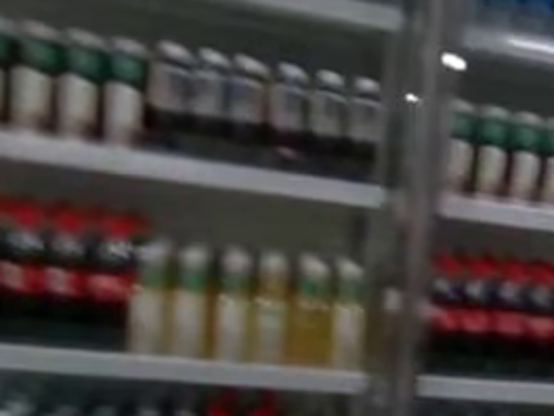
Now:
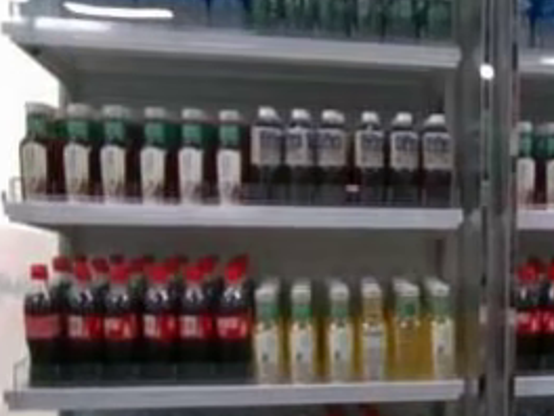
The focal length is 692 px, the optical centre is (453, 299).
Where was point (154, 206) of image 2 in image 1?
[32, 139]
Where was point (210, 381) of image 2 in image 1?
[79, 345]
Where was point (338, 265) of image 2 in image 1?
[239, 232]
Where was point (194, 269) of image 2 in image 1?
[73, 217]
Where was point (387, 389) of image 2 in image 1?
[280, 375]
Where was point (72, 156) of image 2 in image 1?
out of view
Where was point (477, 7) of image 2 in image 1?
out of view
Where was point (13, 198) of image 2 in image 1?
out of view
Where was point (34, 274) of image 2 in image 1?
out of view
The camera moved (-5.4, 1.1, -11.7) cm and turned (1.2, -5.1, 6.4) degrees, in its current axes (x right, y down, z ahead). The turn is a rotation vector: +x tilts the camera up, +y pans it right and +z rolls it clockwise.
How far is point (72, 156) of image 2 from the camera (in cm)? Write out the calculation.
Same point in image 1: out of view, so can't triangulate
Depth by eye ~ 130.5 cm
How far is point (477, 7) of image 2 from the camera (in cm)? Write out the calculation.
Same point in image 1: out of view, so can't triangulate
Depth by eye ~ 136.4 cm
